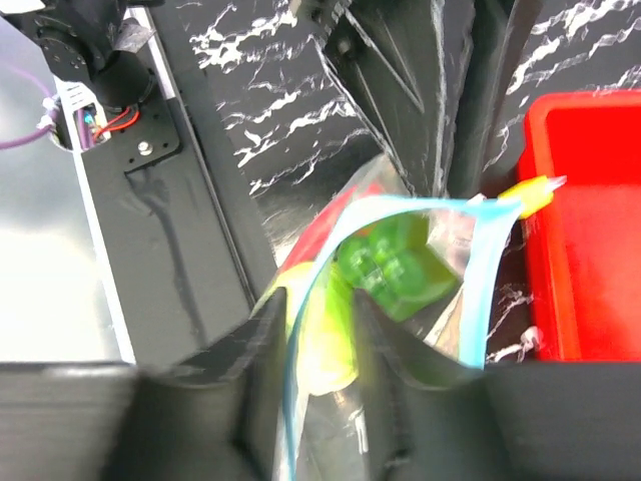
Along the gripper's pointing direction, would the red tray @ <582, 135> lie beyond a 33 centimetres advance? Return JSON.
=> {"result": false}
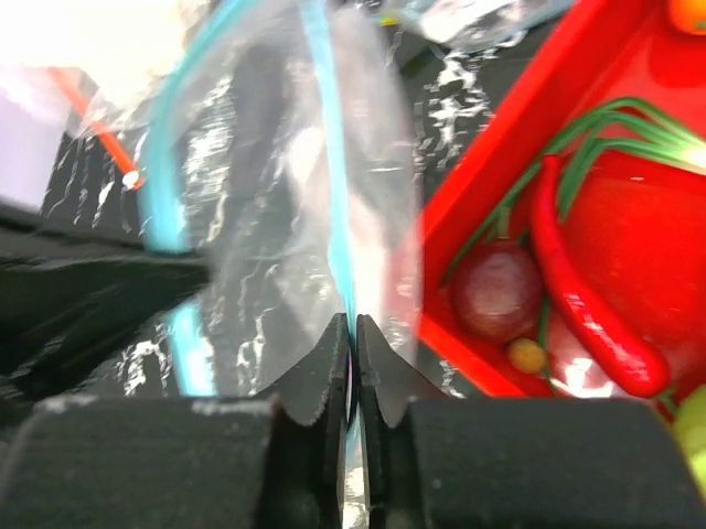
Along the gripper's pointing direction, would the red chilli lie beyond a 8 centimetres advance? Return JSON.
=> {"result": false}
